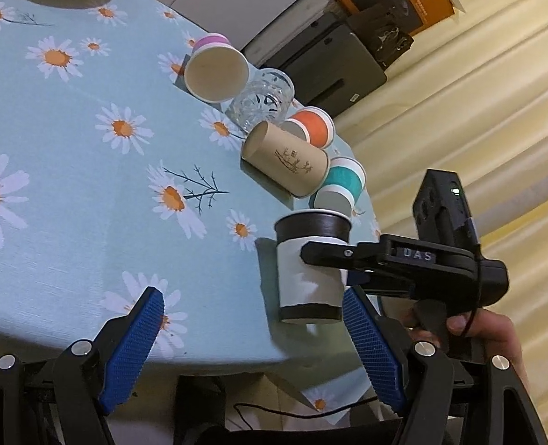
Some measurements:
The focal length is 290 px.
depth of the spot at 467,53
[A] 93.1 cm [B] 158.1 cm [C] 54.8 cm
A
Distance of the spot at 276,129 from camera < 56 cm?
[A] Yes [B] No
A
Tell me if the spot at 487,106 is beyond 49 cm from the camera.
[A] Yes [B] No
A
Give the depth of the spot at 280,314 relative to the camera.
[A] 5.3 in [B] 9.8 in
B
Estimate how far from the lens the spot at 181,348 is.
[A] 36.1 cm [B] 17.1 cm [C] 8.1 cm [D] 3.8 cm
B
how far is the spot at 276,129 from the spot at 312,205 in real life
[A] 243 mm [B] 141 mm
B
